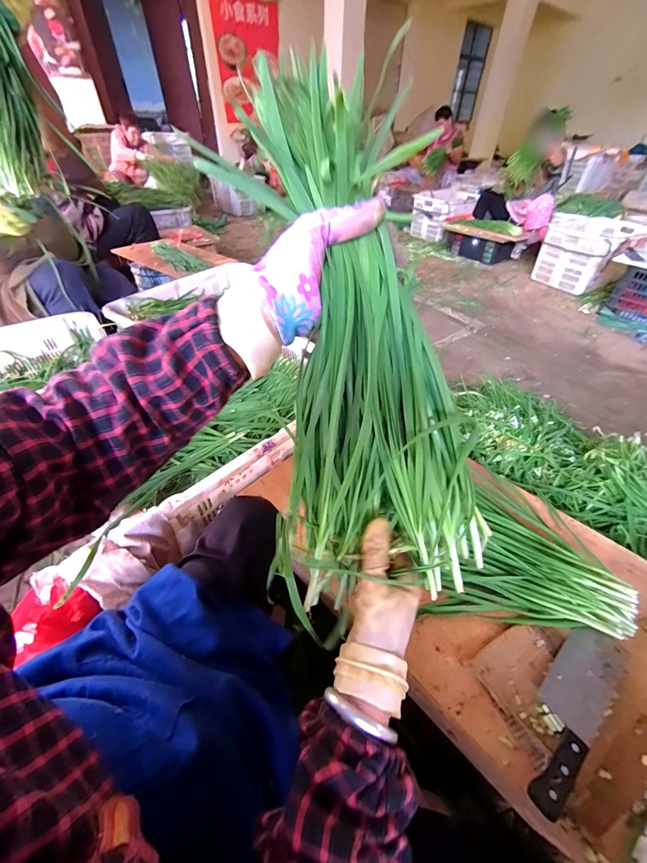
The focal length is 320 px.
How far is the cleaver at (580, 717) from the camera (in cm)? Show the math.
Edges: (609, 637), (533, 804)
True span ~ 25.1 cm
Span in pixels = sqrt((609 - 533)**2 + (804 - 637)**2) = 183 px
Depth = focal length * true span / span in pixels = 320 * 25.1 / 183 = 43.9 cm
